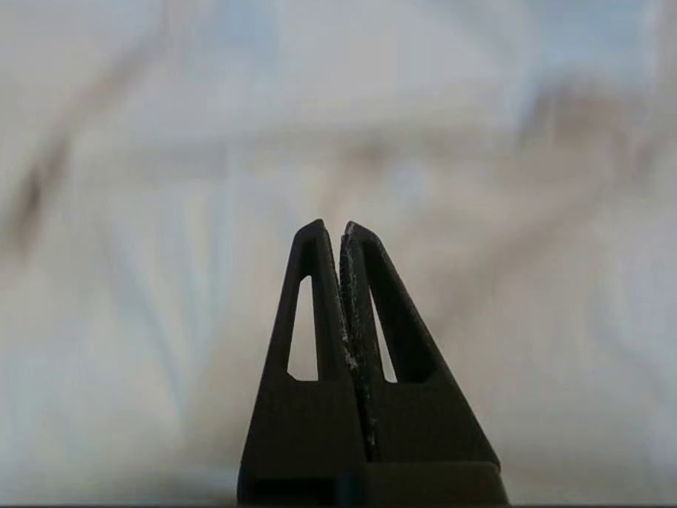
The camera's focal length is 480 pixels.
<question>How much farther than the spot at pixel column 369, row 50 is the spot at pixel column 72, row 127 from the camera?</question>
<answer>7.1 cm.</answer>
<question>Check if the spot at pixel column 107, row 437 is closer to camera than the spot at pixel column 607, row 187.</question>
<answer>Yes.</answer>
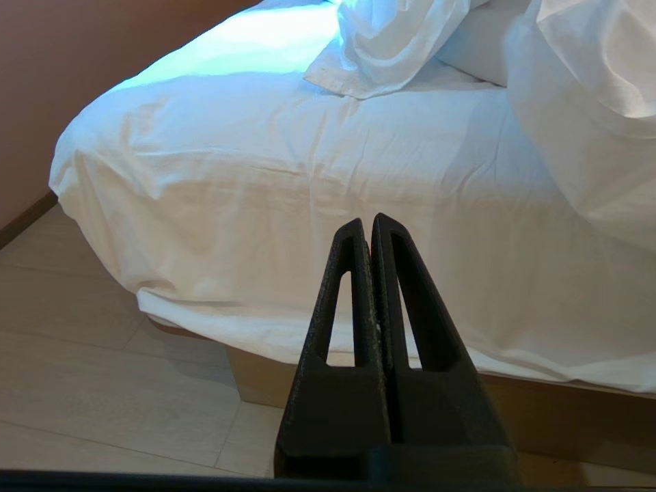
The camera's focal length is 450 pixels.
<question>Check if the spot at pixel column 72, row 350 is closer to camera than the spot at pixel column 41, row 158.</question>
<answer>Yes.</answer>
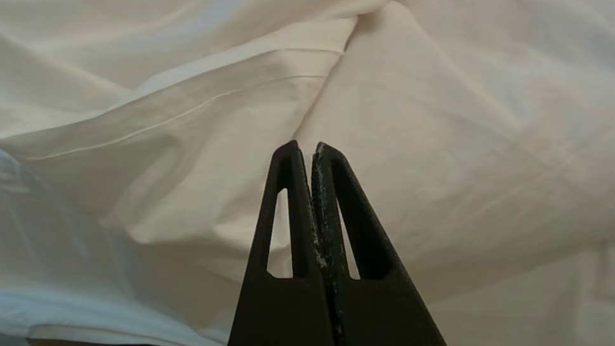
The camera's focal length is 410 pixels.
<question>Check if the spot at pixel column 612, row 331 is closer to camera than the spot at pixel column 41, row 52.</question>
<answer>No.</answer>
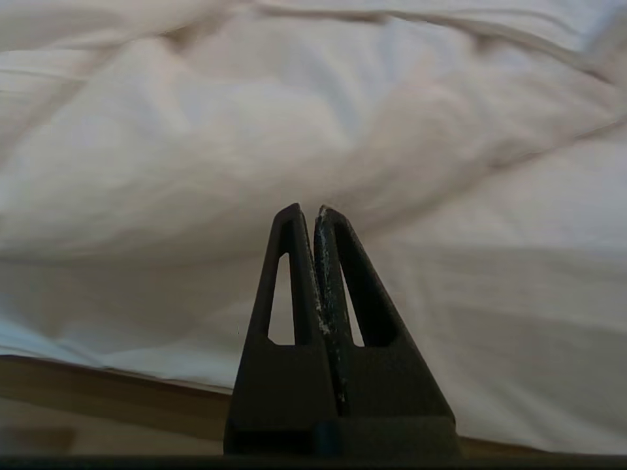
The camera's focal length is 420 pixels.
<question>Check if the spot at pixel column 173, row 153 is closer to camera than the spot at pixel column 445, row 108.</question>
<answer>Yes.</answer>
